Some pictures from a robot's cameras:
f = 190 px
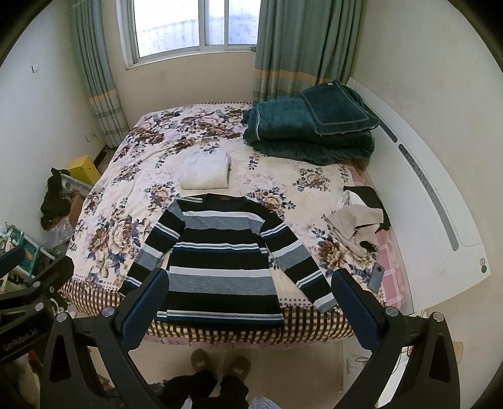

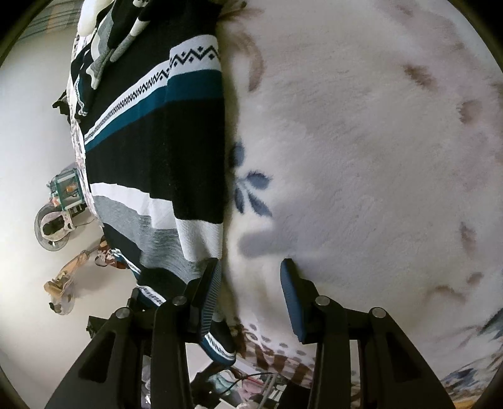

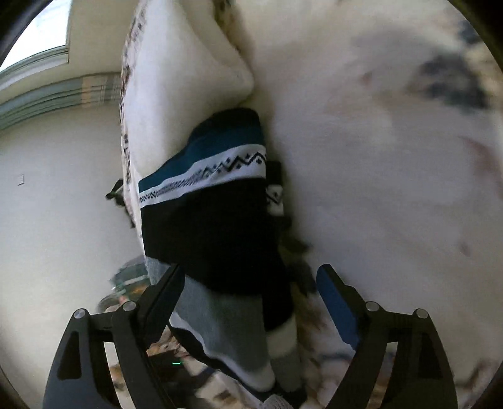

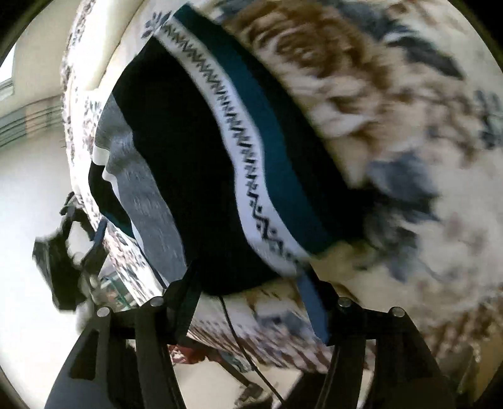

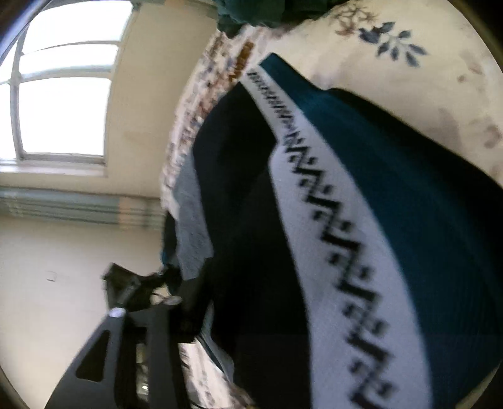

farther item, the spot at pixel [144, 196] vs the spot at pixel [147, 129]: spot at pixel [144, 196]
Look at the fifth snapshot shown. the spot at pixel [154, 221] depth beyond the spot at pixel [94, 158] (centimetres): 45.5
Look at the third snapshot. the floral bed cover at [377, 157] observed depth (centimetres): 7.5
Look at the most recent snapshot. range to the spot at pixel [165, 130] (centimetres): 114.7
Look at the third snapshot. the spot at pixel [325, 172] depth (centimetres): 9.9
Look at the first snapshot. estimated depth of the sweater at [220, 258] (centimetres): 75.7
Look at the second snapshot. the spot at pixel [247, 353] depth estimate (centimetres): 22.8
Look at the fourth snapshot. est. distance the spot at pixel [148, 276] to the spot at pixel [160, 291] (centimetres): 4.3
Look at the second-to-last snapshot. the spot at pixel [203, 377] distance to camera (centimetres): 135.7
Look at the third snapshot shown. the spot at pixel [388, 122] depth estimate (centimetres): 6.5
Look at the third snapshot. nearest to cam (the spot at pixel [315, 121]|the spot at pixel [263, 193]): spot at pixel [315, 121]
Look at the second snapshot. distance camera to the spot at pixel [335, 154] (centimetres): 8.2
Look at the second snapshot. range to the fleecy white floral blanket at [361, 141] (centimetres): 7.2
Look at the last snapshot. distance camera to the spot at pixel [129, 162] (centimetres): 123.4
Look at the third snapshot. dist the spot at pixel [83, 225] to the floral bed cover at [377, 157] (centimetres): 194.1
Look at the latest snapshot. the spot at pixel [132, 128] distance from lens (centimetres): 103.4
